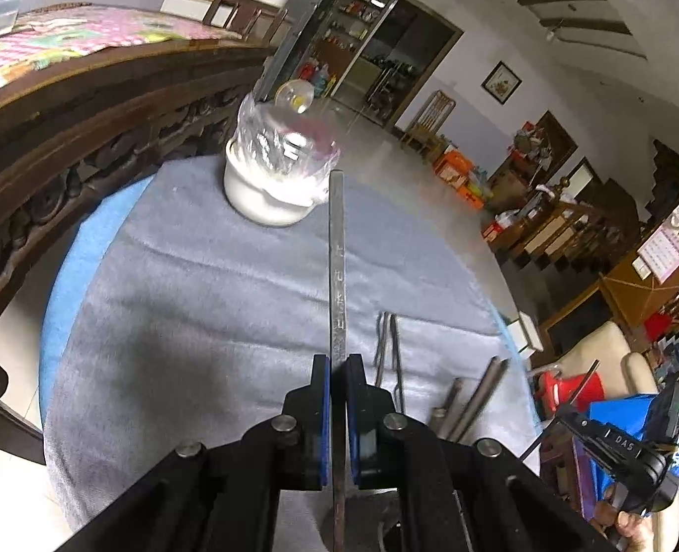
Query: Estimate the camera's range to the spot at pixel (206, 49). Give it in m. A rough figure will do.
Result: 0.35 m.
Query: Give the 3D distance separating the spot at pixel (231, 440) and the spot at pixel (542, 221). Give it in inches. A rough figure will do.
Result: 132 in.
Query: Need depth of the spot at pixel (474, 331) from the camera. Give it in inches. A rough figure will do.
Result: 23 in.
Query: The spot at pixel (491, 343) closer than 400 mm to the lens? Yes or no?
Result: No.
